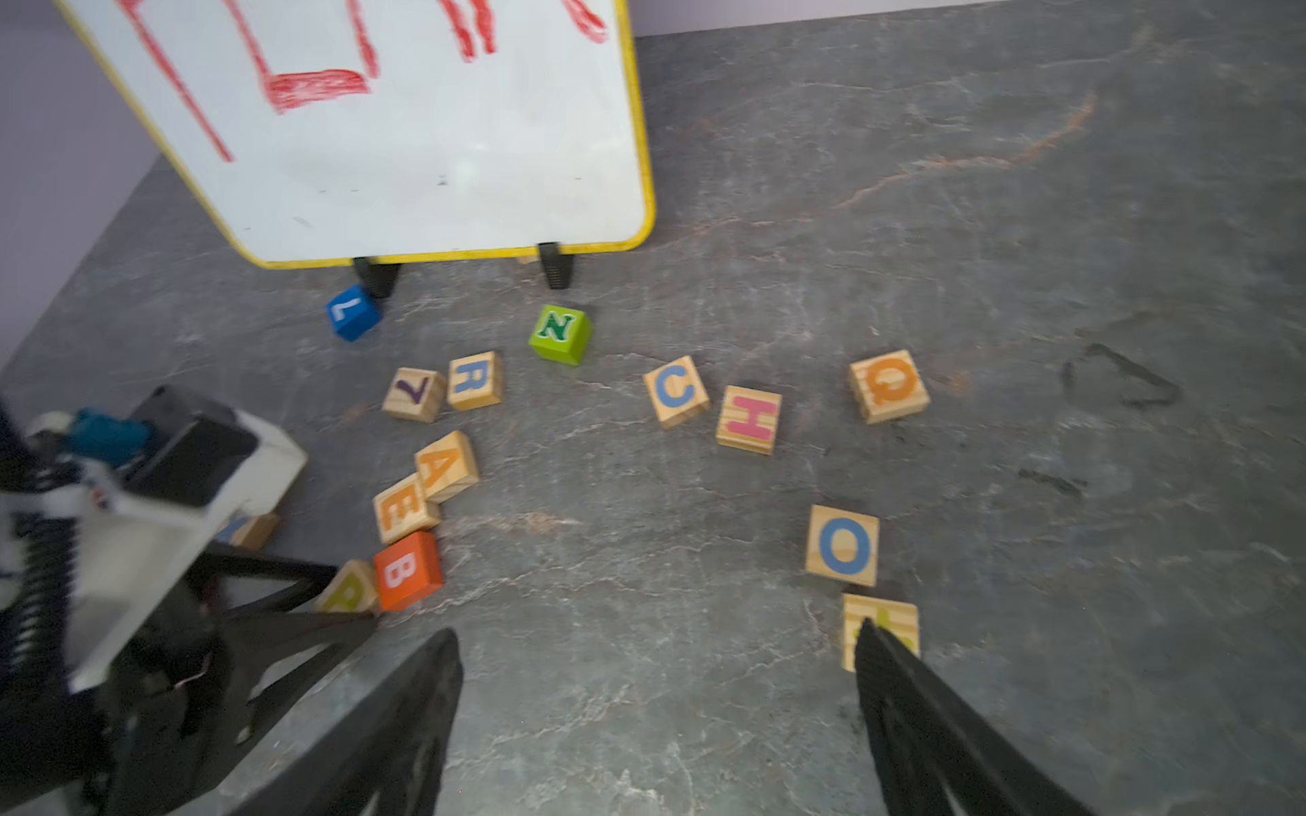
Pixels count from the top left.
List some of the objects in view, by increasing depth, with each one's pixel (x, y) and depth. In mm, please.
wooden letter block: [843, 545], 215 mm
wooden letter block: [890, 386], 239 mm
wooden letter block: [749, 418], 247 mm
wooden letter block: [408, 570], 252 mm
wooden letter block: [677, 394], 261 mm
wooden letter block: [401, 510], 269 mm
wooden letter block: [446, 467], 273 mm
whiteboard: [312, 132], 285 mm
green letter block: [560, 334], 286 mm
wooden letter block: [476, 381], 292 mm
wooden letter block: [413, 394], 297 mm
blue letter block: [353, 312], 335 mm

